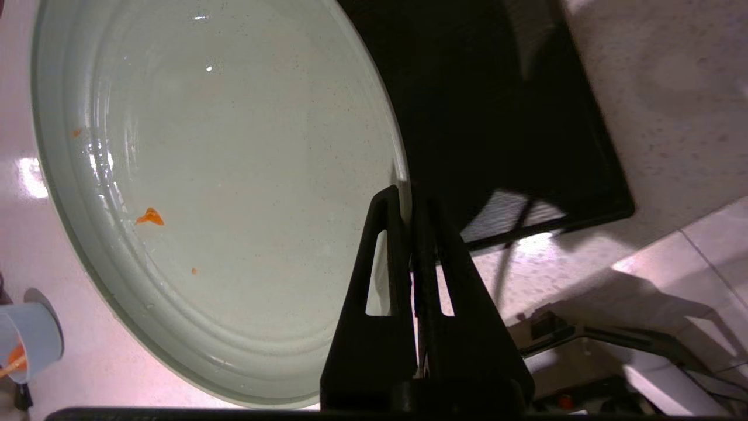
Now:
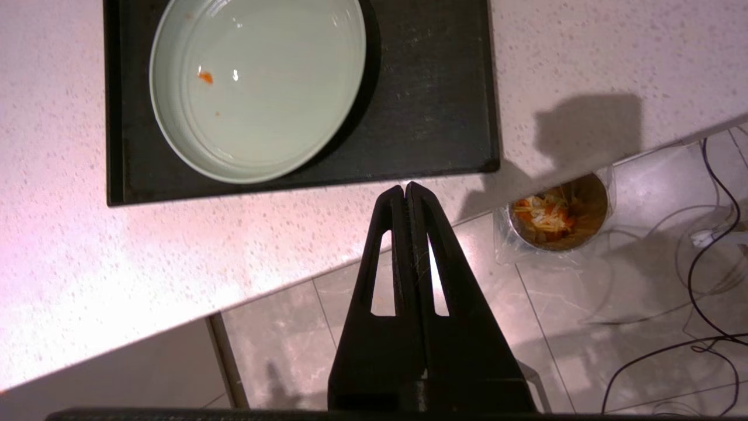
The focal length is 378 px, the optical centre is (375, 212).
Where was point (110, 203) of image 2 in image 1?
hidden
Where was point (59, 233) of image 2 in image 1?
hidden
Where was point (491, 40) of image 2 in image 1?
[577, 21]
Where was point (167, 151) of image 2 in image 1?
hidden
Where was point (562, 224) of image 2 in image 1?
hidden
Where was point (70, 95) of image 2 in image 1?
hidden
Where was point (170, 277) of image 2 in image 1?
hidden
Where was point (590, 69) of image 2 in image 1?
out of view
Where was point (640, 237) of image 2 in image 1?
out of view
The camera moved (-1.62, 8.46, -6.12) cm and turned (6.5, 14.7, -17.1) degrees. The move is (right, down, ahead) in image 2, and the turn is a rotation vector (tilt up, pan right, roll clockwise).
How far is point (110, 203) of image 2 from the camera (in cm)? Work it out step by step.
Same point in image 1: hidden, so can't triangulate
Depth by eye ~ 35.6 cm
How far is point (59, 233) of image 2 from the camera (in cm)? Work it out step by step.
Same point in image 1: hidden, so can't triangulate
Depth by eye ~ 38.5 cm
